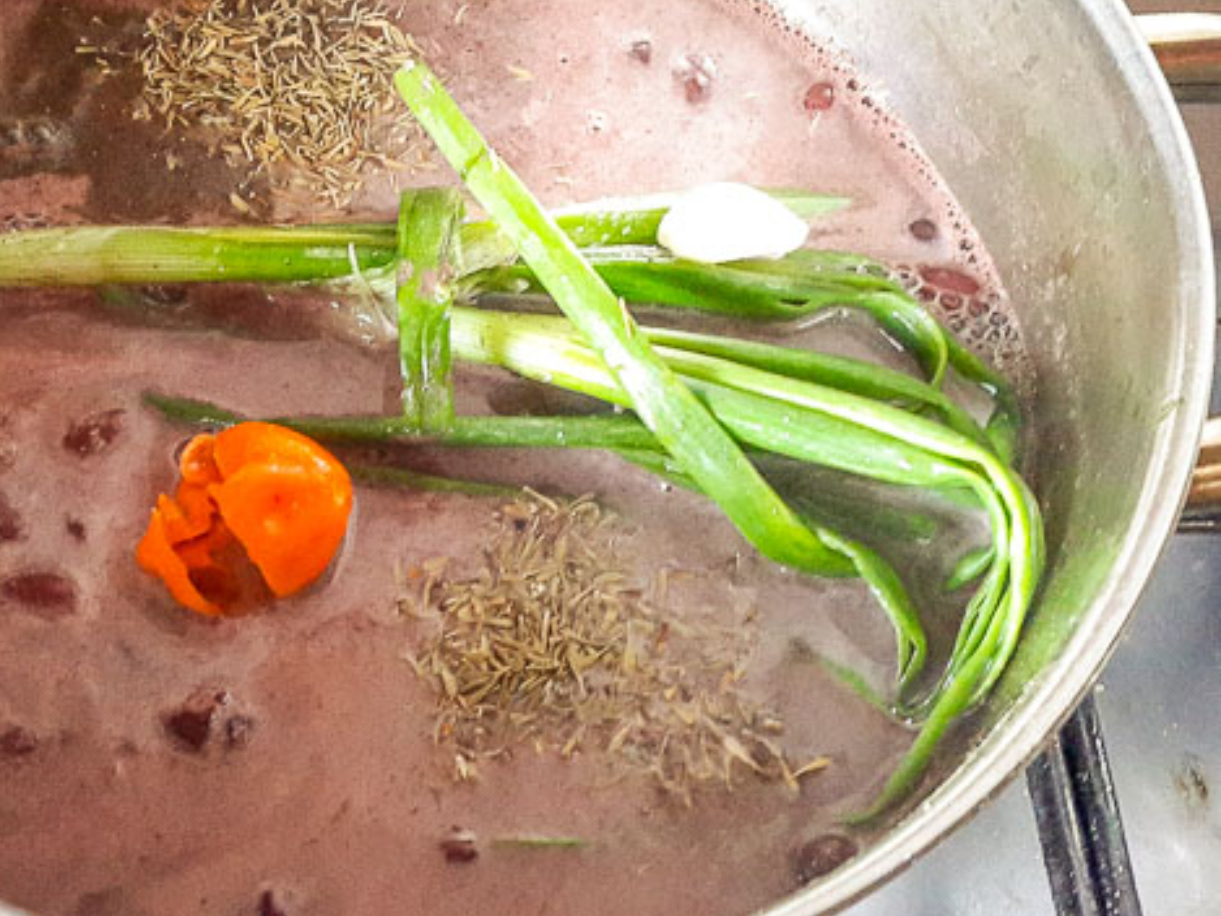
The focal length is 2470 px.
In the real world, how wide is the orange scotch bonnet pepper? 4.0 centimetres
